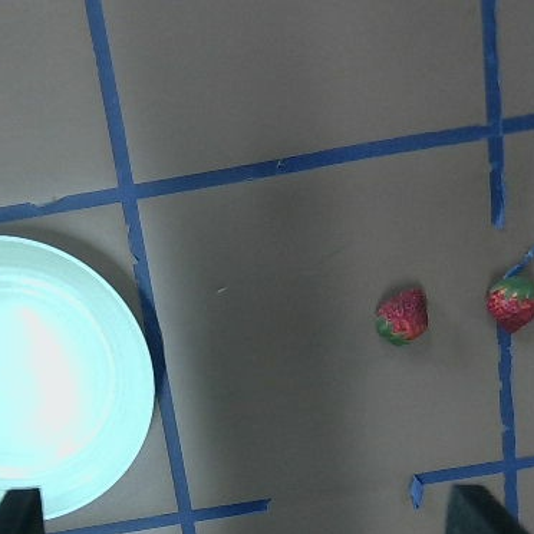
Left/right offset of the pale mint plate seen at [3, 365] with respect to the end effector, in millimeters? 148 mm to the left
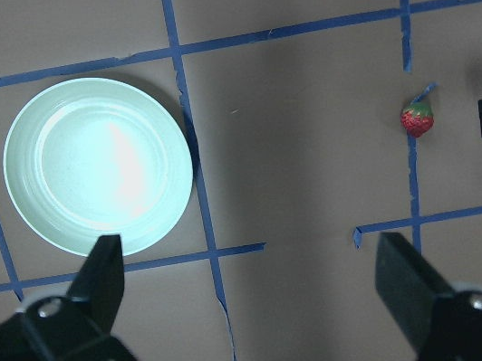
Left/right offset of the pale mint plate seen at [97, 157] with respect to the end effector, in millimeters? 150 mm to the left
